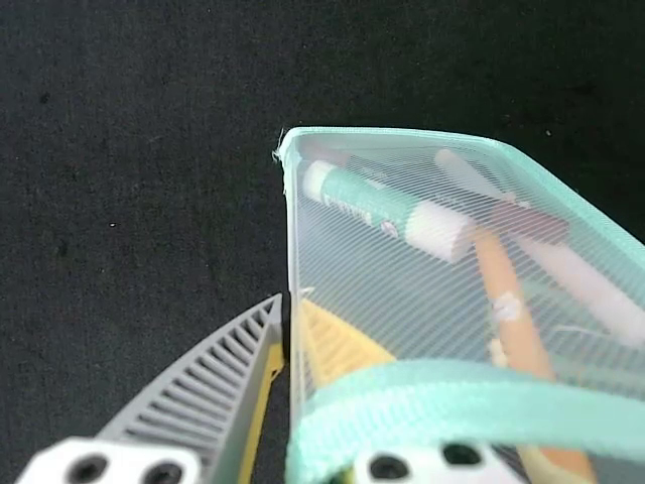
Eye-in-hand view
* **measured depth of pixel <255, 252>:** 9.3 in
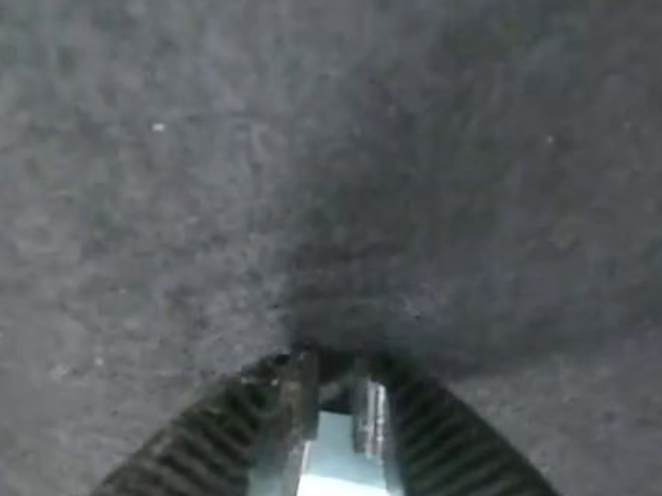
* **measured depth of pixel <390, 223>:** 4.3 in
